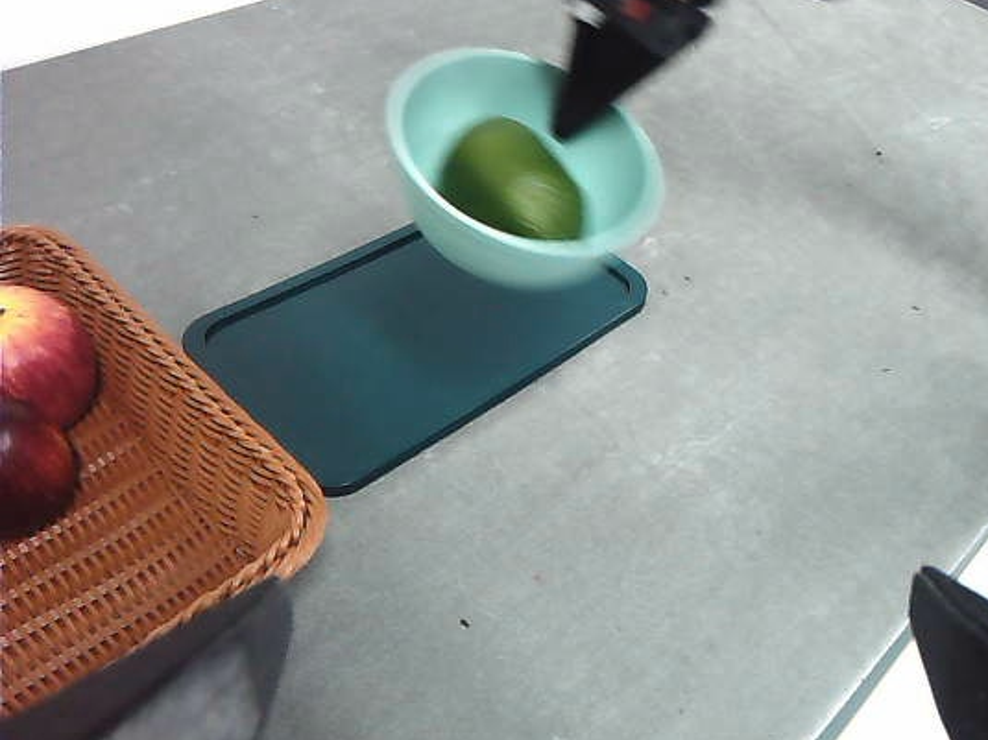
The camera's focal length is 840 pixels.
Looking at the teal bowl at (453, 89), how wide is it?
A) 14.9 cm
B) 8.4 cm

A) 14.9 cm

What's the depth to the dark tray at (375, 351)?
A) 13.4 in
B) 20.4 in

B) 20.4 in

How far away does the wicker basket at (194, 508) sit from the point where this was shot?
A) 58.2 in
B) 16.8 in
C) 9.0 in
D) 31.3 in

B) 16.8 in

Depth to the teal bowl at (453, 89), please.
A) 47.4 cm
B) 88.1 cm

A) 47.4 cm

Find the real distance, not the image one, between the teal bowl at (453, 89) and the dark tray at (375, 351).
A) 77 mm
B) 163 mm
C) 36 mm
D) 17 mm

B) 163 mm

